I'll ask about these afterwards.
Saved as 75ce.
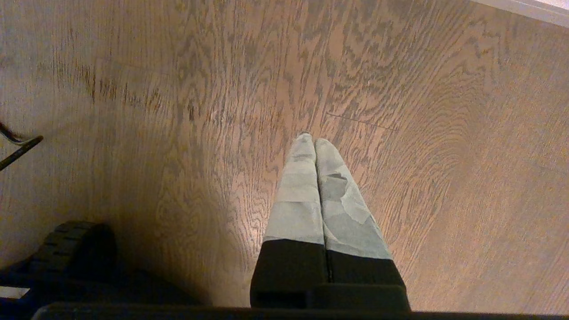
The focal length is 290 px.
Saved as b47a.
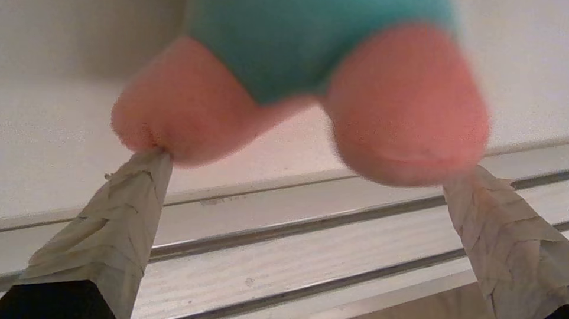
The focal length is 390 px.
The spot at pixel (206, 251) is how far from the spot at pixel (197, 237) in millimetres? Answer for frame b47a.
10 mm
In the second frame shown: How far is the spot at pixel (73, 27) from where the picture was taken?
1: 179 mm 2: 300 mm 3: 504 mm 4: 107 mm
1
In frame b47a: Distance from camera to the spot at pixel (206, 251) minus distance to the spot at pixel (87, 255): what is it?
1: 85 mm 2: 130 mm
2
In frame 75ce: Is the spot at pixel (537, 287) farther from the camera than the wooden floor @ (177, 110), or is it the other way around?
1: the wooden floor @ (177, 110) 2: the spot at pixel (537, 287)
2
